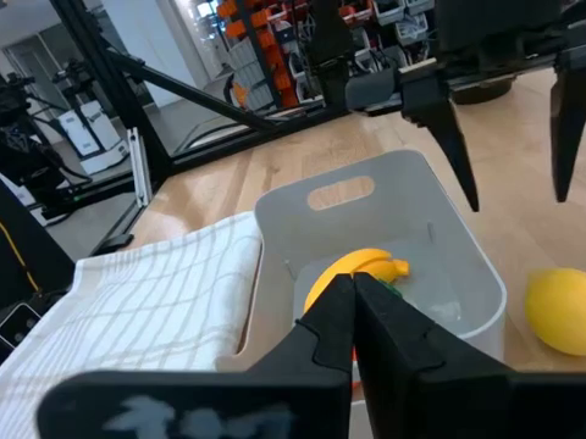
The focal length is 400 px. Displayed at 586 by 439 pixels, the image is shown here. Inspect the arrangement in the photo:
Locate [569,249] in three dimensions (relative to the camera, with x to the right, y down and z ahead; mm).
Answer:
(195, 21, 267)

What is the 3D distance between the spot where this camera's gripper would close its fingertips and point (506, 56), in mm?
183

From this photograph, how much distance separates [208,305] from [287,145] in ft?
1.34

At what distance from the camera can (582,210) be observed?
29.3cm

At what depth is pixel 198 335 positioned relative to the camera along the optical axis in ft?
0.98

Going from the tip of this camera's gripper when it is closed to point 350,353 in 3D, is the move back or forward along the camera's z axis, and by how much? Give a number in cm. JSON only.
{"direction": "back", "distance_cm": 4.6}

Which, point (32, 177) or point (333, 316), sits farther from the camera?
point (32, 177)

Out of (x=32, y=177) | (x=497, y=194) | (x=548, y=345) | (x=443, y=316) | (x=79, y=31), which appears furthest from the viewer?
(x=32, y=177)

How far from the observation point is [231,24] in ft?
9.16

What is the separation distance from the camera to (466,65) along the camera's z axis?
0.750ft

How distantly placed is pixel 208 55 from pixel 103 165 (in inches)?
80.78

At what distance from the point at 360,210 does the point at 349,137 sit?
30.6 cm

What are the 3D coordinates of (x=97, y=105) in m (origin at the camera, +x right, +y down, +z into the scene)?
(-2.617, -1.527, 5.386)

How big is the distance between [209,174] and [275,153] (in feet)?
0.41

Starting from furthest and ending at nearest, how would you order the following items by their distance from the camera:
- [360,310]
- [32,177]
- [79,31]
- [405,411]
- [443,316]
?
[32,177]
[79,31]
[443,316]
[360,310]
[405,411]

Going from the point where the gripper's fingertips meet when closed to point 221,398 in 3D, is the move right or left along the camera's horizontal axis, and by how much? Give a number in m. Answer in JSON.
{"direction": "left", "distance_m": 0.022}

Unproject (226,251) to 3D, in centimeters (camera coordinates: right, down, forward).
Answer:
(-6.7, 3.3, 40.5)

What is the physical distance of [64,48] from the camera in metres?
4.86

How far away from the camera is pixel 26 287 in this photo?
2.37 metres

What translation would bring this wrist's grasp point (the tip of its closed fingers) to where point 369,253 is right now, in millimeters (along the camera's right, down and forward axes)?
(42, 6, 188)

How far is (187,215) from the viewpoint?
1.906ft

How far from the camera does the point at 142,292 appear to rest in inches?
16.18

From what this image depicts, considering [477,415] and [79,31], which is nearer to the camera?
[477,415]

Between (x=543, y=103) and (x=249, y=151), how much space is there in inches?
18.51

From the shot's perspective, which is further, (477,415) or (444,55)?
(444,55)

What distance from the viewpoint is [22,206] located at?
2.46 meters

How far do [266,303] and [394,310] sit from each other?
207mm
